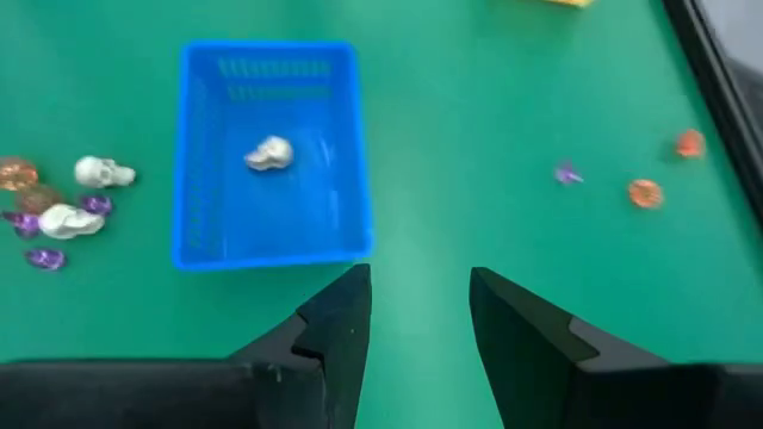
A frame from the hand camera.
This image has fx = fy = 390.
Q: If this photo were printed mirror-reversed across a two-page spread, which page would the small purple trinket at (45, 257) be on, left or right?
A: right
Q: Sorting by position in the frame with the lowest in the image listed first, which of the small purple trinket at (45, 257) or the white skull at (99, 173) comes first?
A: the small purple trinket
